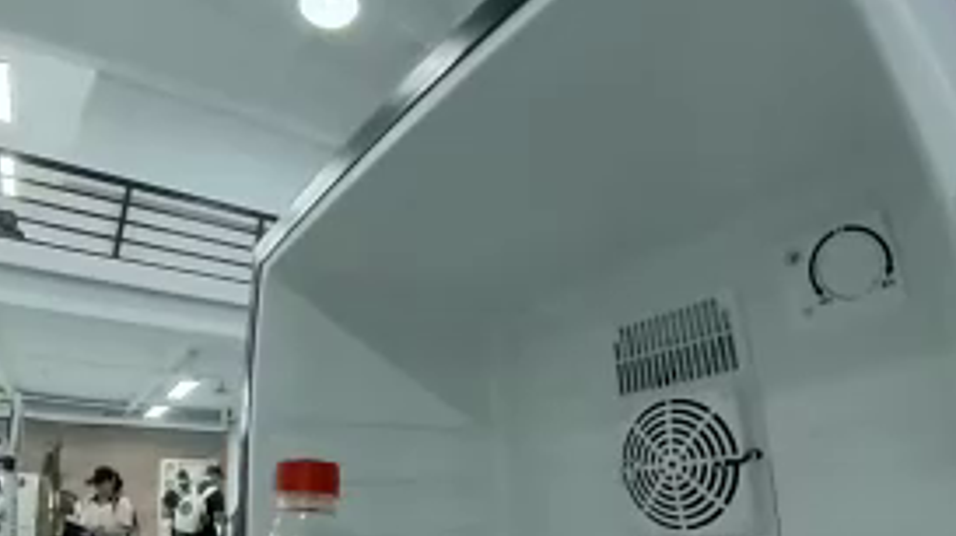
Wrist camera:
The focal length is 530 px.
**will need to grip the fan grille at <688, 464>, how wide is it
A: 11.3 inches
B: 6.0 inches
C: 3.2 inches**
C: 3.2 inches

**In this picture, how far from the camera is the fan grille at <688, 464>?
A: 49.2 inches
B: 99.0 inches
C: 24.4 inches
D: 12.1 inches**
D: 12.1 inches

